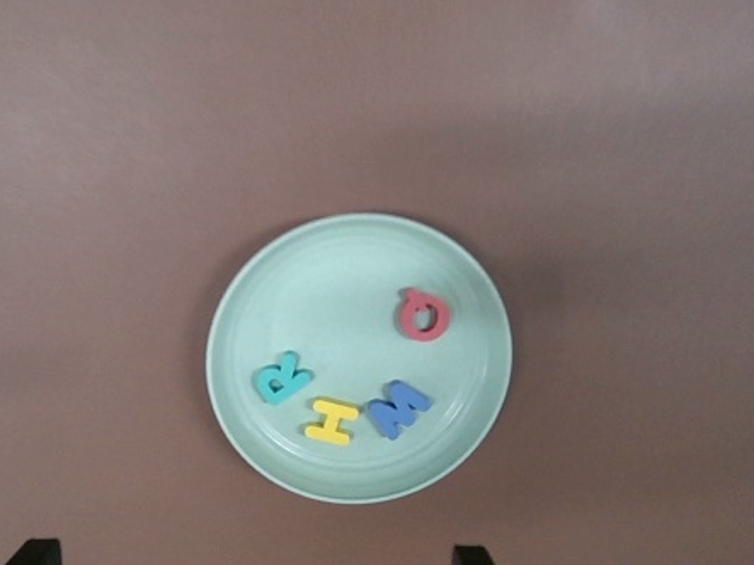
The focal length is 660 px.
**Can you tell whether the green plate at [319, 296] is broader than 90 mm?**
yes

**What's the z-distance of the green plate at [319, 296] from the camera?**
440 mm

